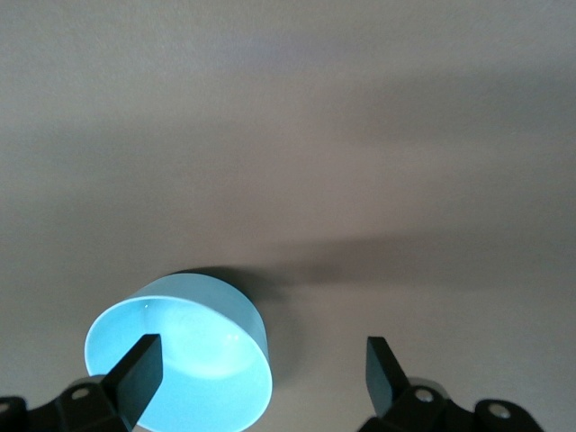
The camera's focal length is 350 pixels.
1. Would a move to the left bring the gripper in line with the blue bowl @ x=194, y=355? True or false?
true
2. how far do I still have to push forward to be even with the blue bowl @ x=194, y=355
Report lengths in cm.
9.3 cm
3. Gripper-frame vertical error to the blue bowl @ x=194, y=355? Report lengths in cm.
5.5 cm down
